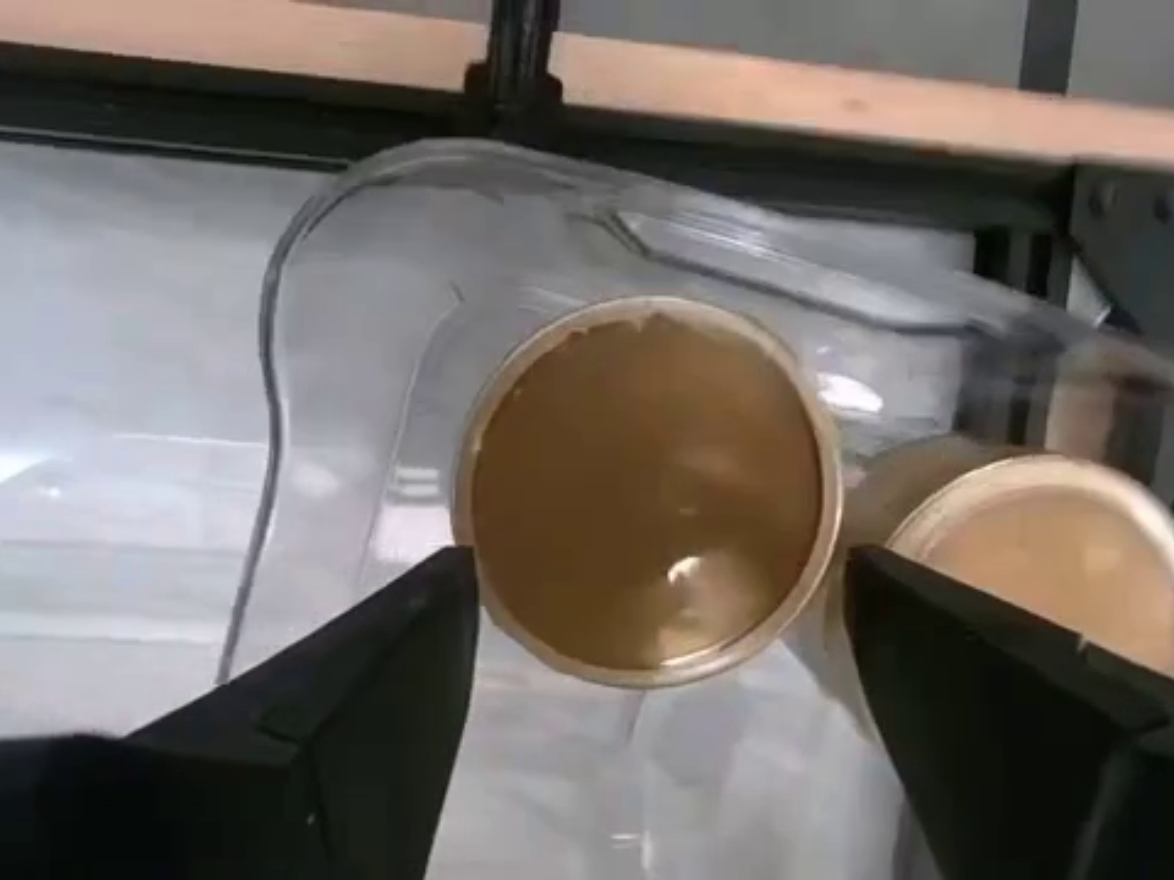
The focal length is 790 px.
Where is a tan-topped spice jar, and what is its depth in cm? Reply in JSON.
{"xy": [651, 519], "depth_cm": 11.9}
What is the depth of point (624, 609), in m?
0.12
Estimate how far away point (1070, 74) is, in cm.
23.7
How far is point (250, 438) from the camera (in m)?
0.22
